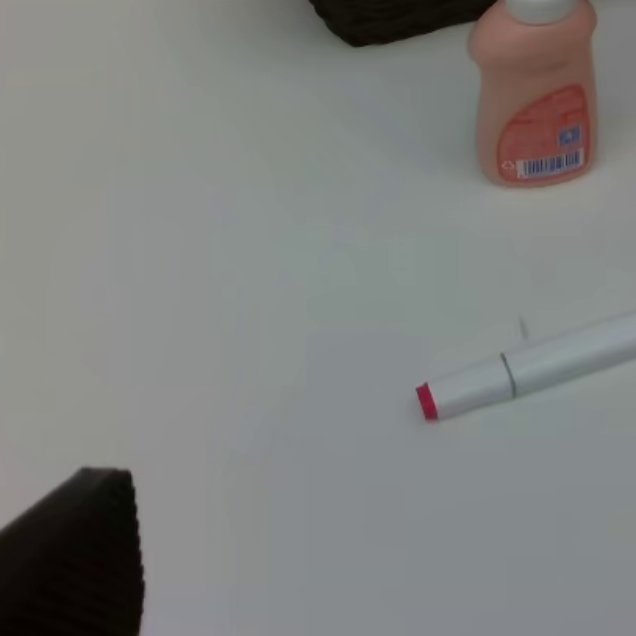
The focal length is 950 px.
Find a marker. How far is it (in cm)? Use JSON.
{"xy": [536, 366], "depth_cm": 38.0}
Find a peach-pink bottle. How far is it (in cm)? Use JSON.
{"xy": [536, 132], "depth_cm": 41.6}
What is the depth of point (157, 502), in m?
0.375
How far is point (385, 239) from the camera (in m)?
0.437
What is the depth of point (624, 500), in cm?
35.6
